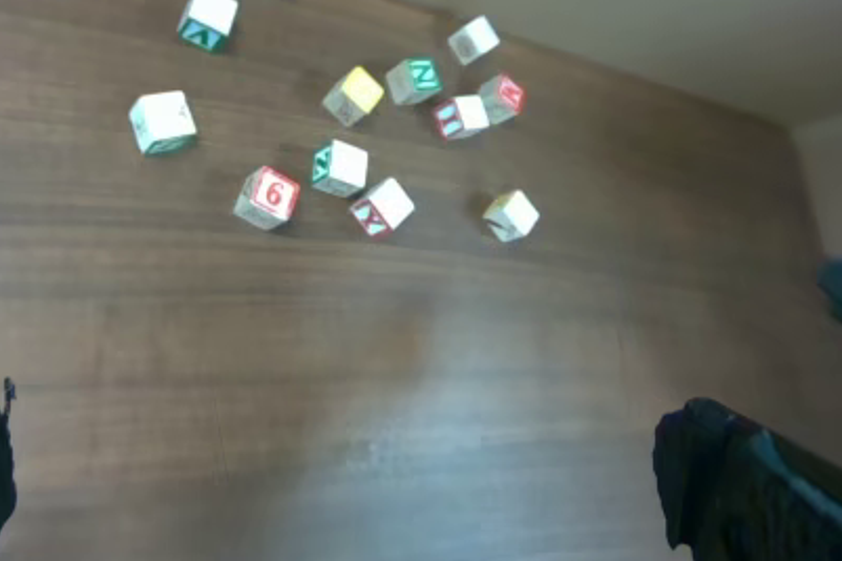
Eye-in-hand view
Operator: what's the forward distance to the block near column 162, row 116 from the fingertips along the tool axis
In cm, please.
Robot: 34.1 cm
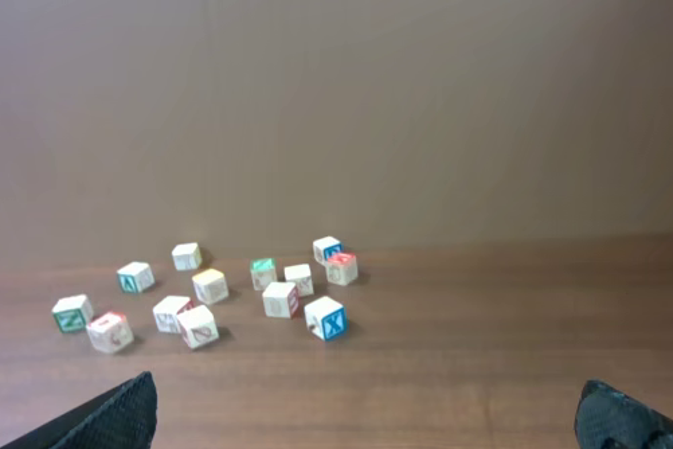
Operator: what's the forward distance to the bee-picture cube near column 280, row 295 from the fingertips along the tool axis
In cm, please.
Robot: 35.2 cm
